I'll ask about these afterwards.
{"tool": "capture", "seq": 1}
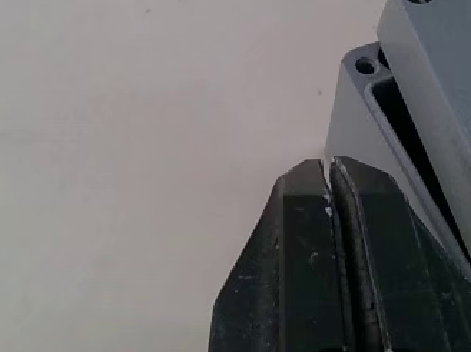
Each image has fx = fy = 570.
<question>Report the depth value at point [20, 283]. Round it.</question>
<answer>approx. 0.15 meters</answer>
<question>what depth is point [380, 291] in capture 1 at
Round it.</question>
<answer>approx. 0.06 meters</answer>
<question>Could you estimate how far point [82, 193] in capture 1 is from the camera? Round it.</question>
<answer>approx. 0.16 meters</answer>
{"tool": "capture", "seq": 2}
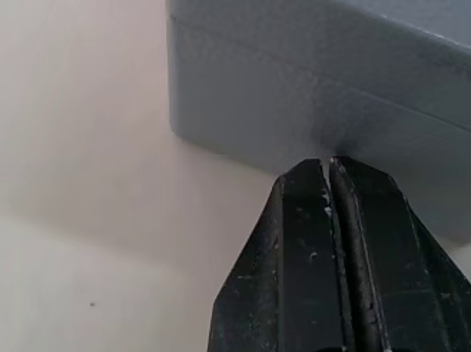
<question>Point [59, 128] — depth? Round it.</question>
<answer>approx. 0.12 meters</answer>
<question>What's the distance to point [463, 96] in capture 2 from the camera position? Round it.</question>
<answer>approx. 0.07 meters</answer>
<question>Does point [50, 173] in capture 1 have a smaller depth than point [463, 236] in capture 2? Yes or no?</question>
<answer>no</answer>
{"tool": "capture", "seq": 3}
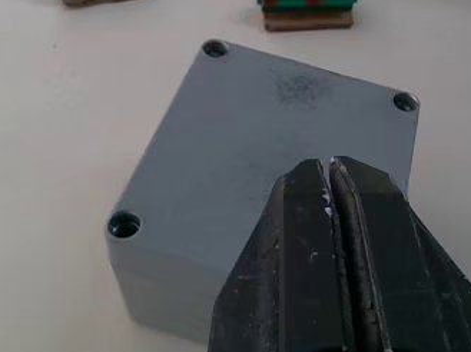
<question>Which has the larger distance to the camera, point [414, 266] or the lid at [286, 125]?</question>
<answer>the lid at [286, 125]</answer>
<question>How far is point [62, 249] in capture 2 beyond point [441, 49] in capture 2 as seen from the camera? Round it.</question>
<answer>approx. 0.04 meters</answer>
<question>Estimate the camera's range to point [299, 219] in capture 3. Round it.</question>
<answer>approx. 0.07 meters</answer>
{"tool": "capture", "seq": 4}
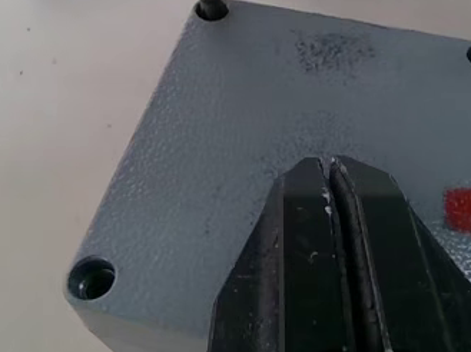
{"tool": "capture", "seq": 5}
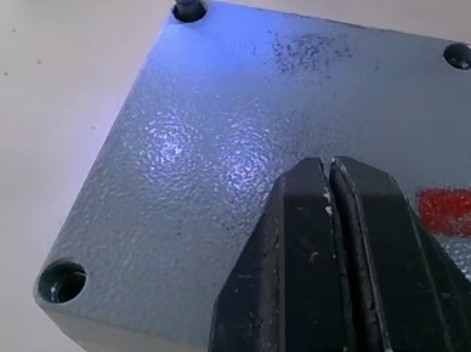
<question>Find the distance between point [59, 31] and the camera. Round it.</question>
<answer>approx. 0.21 meters</answer>
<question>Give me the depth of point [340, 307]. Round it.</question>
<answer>approx. 0.06 meters</answer>
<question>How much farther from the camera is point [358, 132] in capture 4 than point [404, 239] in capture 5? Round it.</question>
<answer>0.04 meters</answer>
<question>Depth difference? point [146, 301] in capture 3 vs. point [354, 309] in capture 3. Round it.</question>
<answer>approx. 0.10 meters</answer>
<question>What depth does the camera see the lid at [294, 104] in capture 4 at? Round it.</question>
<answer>approx. 0.12 meters</answer>
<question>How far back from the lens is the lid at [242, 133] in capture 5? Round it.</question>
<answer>approx. 0.12 meters</answer>
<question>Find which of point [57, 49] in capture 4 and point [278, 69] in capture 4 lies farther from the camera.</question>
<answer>point [57, 49] in capture 4</answer>
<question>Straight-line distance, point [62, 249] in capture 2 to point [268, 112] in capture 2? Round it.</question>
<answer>approx. 0.05 meters</answer>
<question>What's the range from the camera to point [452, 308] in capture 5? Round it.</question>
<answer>approx. 0.06 meters</answer>
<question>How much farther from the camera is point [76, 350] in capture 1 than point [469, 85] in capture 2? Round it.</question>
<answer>0.07 meters</answer>
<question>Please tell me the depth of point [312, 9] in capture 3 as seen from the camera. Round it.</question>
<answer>approx. 0.27 meters</answer>
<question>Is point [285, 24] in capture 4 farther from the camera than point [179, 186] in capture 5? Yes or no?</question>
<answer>yes</answer>
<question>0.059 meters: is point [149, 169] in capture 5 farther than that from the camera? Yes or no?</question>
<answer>yes</answer>
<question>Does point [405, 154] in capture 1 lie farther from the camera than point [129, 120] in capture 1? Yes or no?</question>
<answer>no</answer>
